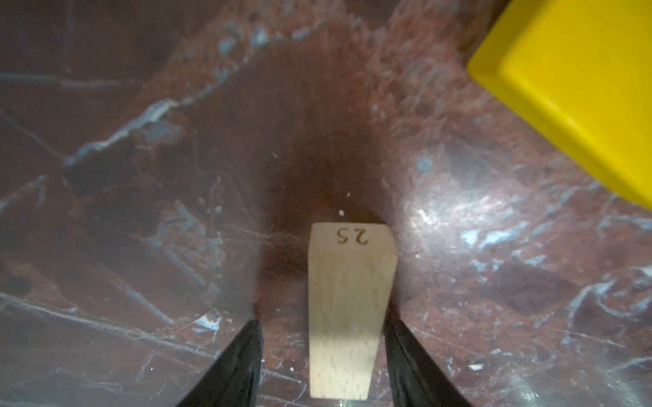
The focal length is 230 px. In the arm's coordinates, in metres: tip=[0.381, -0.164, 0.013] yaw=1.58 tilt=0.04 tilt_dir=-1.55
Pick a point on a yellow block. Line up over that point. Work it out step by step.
Yellow block: pixel (562, 58)
Going straight down, the gripper lands at: (325, 325)
Gap right in the image ≈ 0.042 m
Gap up in the image ≈ 0.092 m
Image right, in the arm's axes = (cos(yaw), sin(yaw)) = (cos(1.58), sin(1.58)) = (-0.009, 1.000)
Image up, in the arm's axes = (-sin(yaw), cos(yaw)) = (-1.000, -0.009)
Move = gap right × image right + gap up × image up = 0.042 × (-0.009, 1.000) + 0.092 × (-1.000, -0.009) = (-0.092, 0.041) m
Target = tip + move = (0.381, -0.164) + (-0.092, 0.041) = (0.289, -0.123) m
Length of the move = √((-0.092)² + 0.041²) = 0.101 m
Lined up to begin with (within 0.02 m)? 0.101 ≥ 0.02, so no
